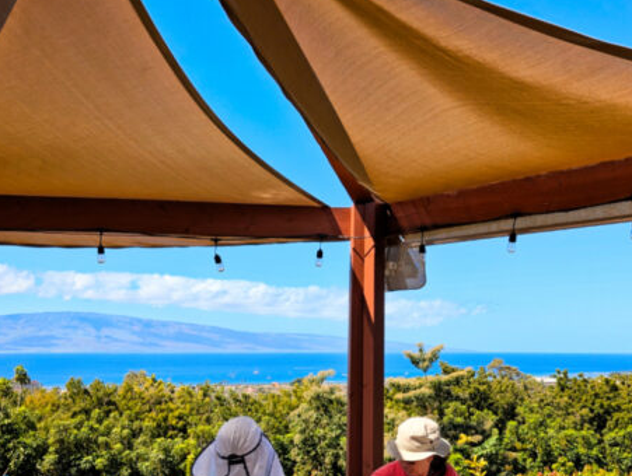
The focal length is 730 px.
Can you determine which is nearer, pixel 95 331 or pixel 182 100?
pixel 182 100

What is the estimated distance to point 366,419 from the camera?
3696 mm

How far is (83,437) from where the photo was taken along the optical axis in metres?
7.03

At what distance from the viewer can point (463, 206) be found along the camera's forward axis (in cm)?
353

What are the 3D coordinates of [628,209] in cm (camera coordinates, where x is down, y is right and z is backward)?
(-11, 125, -294)

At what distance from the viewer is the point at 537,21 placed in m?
1.97

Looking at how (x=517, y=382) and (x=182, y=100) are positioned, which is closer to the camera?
(x=182, y=100)

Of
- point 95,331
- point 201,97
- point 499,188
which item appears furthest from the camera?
point 95,331

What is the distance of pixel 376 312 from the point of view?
376 centimetres

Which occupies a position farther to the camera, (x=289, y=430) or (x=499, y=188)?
(x=289, y=430)

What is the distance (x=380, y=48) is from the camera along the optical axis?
2343 millimetres

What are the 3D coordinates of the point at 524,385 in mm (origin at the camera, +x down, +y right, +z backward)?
(1969, 2778, -9590)

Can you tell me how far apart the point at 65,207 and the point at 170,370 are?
2437 inches

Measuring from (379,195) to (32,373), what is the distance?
58789mm

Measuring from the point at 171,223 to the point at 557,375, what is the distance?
22.4 ft

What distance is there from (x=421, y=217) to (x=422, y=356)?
584 centimetres

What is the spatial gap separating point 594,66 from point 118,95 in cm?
169

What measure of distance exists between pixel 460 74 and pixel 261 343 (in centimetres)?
6947

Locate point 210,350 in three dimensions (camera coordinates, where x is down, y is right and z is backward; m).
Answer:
(10.80, -10.04, -69.23)

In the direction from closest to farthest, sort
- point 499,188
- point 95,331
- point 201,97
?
1. point 201,97
2. point 499,188
3. point 95,331

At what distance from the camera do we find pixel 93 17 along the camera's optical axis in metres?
2.37

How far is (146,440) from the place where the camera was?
7.55 m

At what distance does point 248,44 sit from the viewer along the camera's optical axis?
2.54 m
